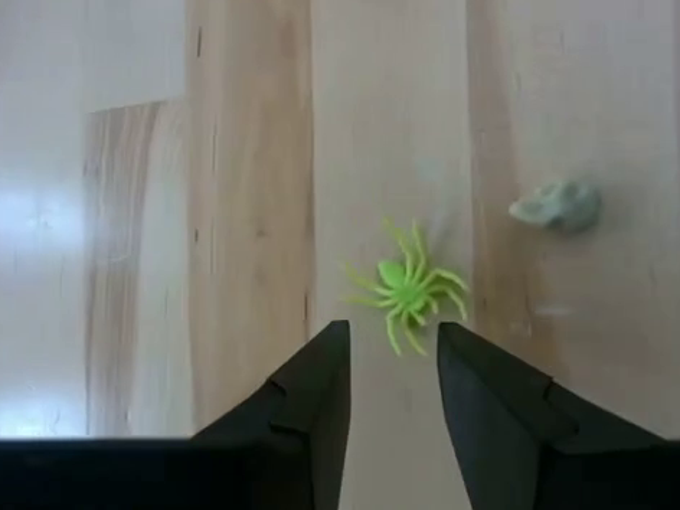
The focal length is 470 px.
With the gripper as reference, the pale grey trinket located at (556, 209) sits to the right.
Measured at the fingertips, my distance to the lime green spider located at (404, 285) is 1.8cm.
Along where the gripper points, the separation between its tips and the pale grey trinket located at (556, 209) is 0.8cm.
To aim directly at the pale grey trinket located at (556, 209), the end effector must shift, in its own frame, up.
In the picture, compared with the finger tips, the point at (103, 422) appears lower.
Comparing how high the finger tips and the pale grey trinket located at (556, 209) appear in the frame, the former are lower.
